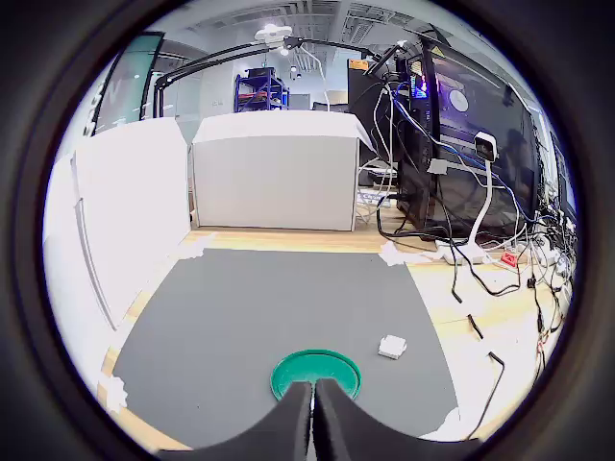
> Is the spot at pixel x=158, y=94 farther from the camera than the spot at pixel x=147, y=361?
Yes.
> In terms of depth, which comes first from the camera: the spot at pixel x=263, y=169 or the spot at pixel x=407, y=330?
spot at pixel x=407, y=330
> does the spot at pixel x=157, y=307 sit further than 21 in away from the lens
No.
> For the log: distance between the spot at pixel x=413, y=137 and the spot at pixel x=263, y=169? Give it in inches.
12.7
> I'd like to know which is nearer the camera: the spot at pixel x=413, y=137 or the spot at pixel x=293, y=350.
spot at pixel x=293, y=350
